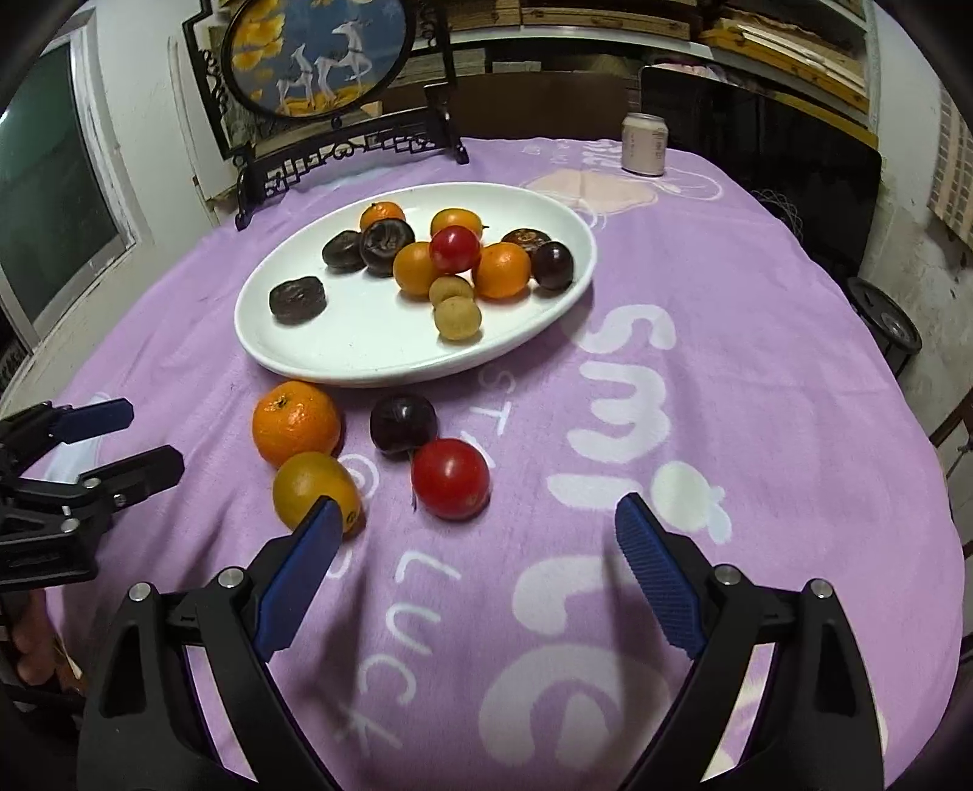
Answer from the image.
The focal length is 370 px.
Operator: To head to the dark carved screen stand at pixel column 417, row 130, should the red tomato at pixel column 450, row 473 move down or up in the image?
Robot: up
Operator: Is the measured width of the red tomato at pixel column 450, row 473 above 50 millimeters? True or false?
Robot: false
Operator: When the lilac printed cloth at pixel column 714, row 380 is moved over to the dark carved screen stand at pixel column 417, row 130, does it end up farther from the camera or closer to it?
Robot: farther
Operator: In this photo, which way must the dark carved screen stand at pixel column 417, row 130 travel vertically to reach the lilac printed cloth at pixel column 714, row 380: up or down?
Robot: down
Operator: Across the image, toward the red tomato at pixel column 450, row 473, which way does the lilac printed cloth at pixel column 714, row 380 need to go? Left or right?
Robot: left
